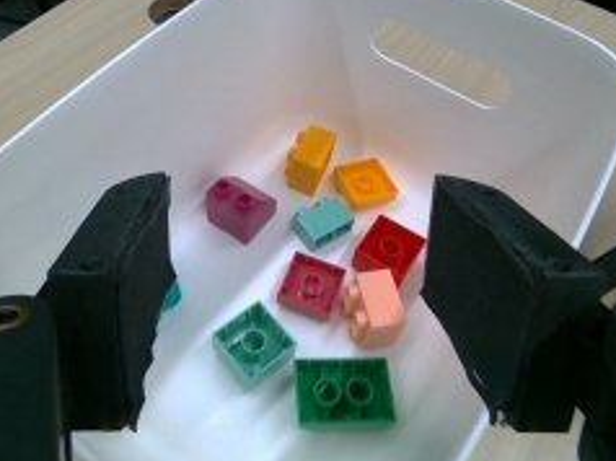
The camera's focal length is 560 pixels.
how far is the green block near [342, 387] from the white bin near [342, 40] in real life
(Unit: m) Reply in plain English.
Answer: The real-world distance between the white bin near [342, 40] and the green block near [342, 387] is approximately 0.198 metres.
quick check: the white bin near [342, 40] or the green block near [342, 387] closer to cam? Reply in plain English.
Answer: The nearer to the camera, of the white bin near [342, 40] and the green block near [342, 387], is the green block.
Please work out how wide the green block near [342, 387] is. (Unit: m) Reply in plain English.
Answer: To grasp the green block near [342, 387], the gripper must open about 0.033 metres.
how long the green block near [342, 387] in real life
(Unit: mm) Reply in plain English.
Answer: Tip to tip, the green block near [342, 387] measures about 47 millimetres.
